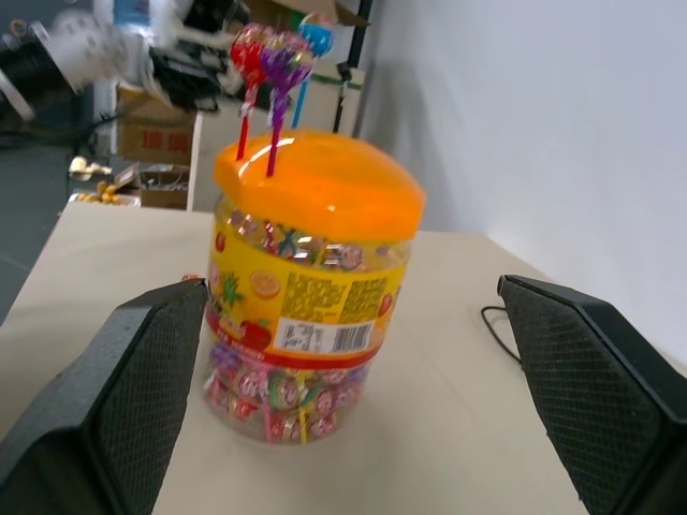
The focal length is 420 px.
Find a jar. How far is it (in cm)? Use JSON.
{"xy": [311, 246], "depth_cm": 24.4}
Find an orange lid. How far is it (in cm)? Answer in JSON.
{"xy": [335, 188], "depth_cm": 24.1}
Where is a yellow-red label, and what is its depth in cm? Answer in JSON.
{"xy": [292, 315], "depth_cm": 25.7}
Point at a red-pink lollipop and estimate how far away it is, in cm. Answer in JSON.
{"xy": [249, 43], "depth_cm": 22.1}
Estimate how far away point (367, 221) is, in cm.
24.4
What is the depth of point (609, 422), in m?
0.065
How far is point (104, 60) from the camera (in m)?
0.364
